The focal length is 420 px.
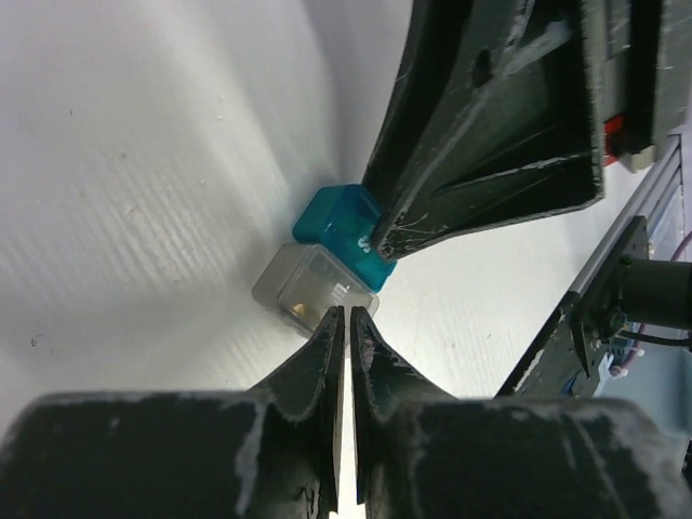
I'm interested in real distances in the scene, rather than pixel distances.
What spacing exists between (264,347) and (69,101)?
10.1 cm

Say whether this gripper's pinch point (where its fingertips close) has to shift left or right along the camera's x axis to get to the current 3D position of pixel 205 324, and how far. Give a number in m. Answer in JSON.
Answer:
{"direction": "left", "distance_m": 0.048}

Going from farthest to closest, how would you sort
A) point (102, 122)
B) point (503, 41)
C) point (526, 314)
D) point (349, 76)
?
point (526, 314), point (349, 76), point (102, 122), point (503, 41)

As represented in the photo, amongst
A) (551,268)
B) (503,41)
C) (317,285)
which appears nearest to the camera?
(503,41)

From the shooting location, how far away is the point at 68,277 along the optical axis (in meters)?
0.118

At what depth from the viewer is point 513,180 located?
142mm

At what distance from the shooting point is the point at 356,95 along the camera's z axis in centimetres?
18.3

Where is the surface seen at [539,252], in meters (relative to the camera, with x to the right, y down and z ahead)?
(0.139, -0.005, 0.314)

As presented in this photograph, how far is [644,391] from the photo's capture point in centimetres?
54.5

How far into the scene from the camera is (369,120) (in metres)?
0.189

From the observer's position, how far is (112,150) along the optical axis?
0.123 meters

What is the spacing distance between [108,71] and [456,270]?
190mm

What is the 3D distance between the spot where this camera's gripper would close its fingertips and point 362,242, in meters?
0.028

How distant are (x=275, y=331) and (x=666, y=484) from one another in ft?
0.475

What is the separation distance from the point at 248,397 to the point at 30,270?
0.110 m

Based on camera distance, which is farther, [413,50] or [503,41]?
[413,50]

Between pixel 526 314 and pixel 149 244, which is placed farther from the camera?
pixel 526 314

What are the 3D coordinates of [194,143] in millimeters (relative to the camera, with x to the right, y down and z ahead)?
(-52, -38, 138)

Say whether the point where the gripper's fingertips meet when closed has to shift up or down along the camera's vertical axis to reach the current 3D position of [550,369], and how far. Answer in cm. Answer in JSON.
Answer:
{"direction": "down", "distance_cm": 7.0}

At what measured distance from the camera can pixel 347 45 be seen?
178mm

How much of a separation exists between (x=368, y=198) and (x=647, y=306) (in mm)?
345

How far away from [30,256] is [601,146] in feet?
0.528

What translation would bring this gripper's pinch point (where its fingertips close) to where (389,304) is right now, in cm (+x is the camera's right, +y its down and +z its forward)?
(2.1, 0.3, 5.9)

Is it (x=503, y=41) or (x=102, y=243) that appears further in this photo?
(x=102, y=243)

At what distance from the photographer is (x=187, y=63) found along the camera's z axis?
13.5 cm

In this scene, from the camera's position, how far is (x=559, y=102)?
0.123 meters

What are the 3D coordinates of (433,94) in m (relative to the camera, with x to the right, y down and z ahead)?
(0.028, -0.056, 0.144)
